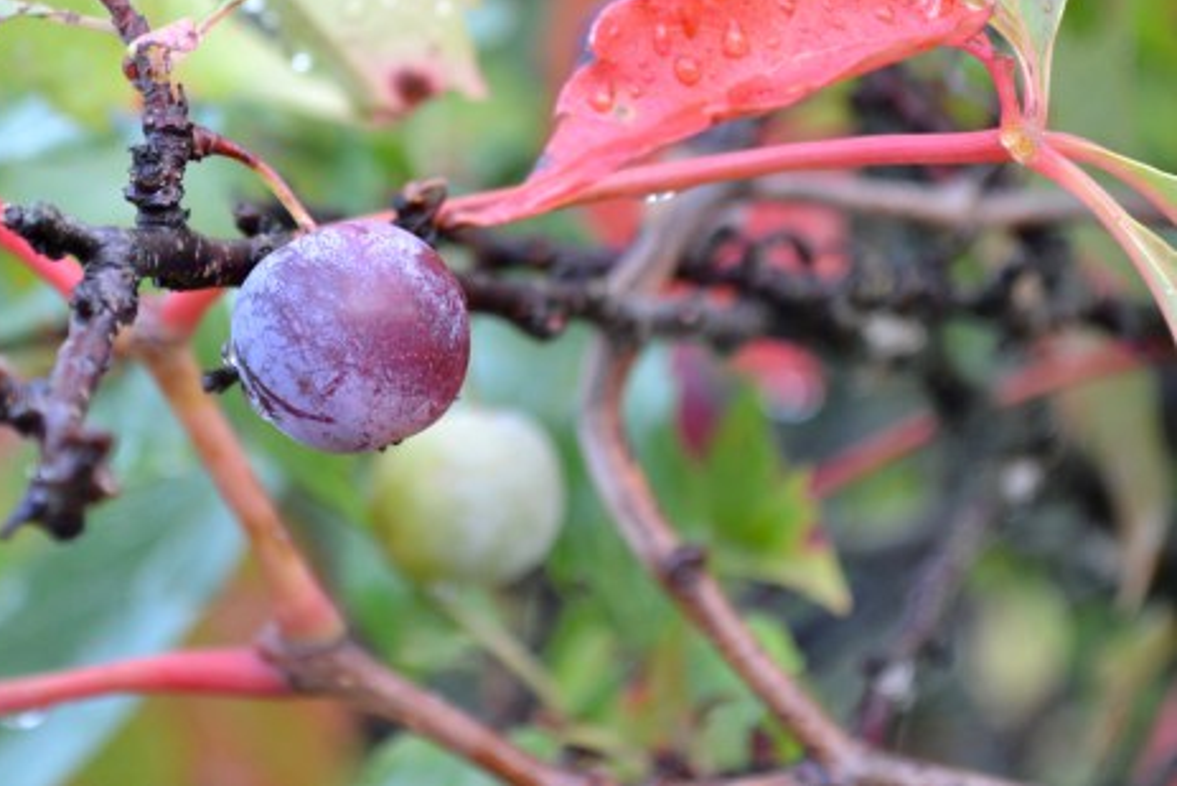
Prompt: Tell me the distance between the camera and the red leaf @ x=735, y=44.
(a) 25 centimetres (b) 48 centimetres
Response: (a) 25 centimetres

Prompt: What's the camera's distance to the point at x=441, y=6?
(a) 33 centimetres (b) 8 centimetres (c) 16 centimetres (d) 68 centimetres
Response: (a) 33 centimetres

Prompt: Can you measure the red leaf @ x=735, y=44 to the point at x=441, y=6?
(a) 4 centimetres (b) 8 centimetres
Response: (b) 8 centimetres

